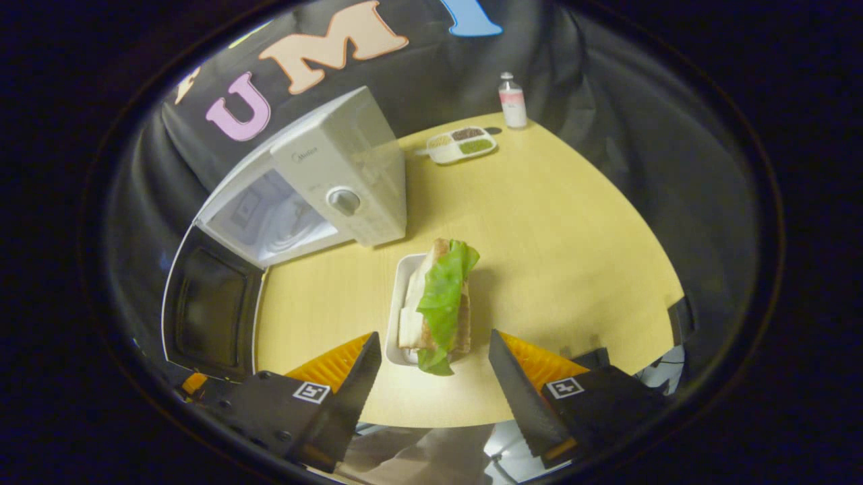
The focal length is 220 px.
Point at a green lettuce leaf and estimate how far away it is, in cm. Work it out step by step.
Position in the image: (439, 305)
Endpoints: (420, 301), (457, 310)
Apparent size = √((457 − 420)² + (310 − 301)²) = 38 px
Real size ≈ 2.8 cm
Distance from the camera = focal length × real size / apparent size = 220 × 2.8 / 38 = 16.2 cm
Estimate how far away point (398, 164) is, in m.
0.413
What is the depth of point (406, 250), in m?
0.350
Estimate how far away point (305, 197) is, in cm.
24.5
